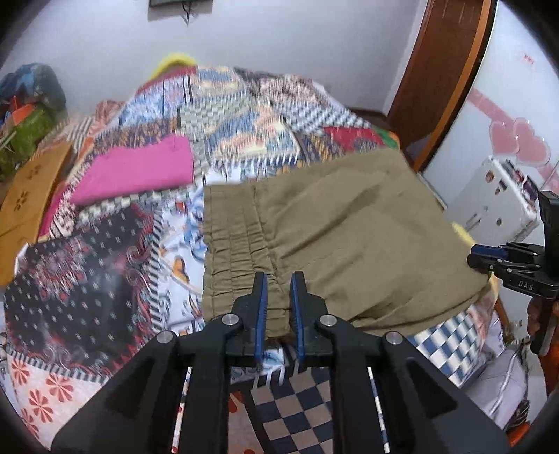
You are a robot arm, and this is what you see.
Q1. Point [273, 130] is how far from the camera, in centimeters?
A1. I'd estimate 36.6 cm.

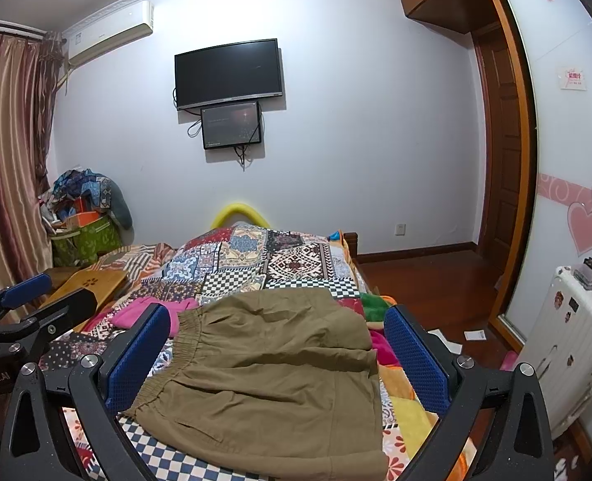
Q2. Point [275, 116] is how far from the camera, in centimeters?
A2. I'd estimate 158.6 cm.

